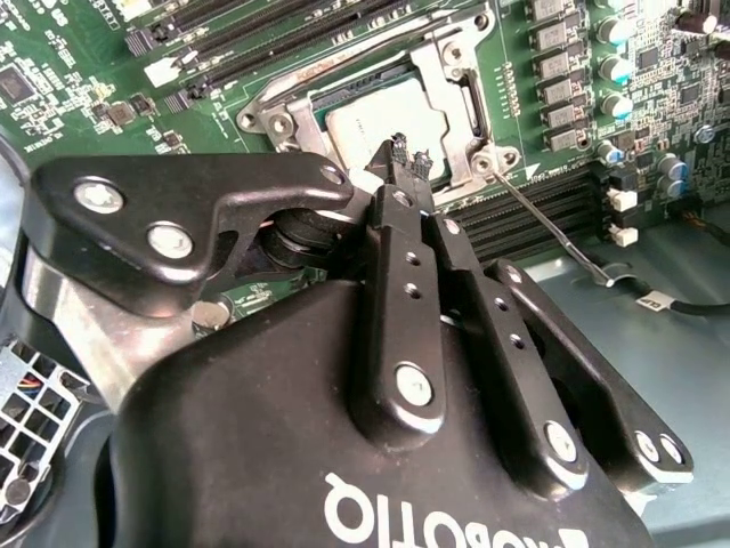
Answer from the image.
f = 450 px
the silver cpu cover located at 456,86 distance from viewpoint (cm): 17
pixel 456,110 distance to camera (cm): 17
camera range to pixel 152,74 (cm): 15
